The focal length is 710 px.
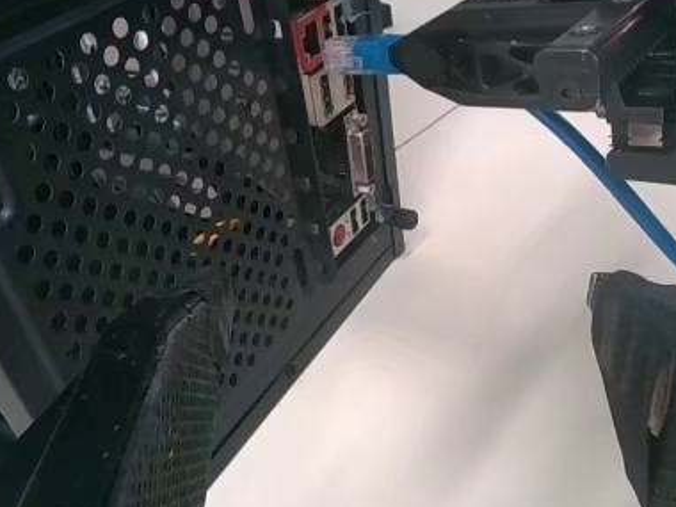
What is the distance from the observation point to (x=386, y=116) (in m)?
0.300

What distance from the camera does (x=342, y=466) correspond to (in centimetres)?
24.9

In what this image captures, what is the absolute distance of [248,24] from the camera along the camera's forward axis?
8.48 inches

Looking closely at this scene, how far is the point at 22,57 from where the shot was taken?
0.156 m

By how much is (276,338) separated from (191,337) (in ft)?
0.599

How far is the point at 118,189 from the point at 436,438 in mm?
141

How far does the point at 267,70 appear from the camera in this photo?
0.228m

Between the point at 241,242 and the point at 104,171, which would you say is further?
the point at 241,242

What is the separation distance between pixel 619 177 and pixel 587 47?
0.044 m

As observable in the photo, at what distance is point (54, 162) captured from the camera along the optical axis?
17.1 centimetres

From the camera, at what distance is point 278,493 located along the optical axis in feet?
0.799

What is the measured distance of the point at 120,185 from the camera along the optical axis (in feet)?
0.623

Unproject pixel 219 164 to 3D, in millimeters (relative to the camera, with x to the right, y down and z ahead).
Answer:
(-37, -28, 221)

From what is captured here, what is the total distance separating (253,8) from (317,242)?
9.6 centimetres

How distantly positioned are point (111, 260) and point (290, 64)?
0.303 feet

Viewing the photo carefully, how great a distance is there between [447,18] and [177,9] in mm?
74

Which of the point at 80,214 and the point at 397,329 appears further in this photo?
the point at 397,329

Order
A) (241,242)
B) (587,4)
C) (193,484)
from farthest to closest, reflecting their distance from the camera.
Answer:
(241,242)
(587,4)
(193,484)

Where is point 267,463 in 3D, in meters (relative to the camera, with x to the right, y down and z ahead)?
(-0.025, 0.076, 0.255)

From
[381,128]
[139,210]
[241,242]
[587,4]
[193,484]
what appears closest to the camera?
[193,484]

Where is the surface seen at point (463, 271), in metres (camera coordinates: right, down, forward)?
(0.058, 0.008, 0.325)

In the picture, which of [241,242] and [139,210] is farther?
[241,242]

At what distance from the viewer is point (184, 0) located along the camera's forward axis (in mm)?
192
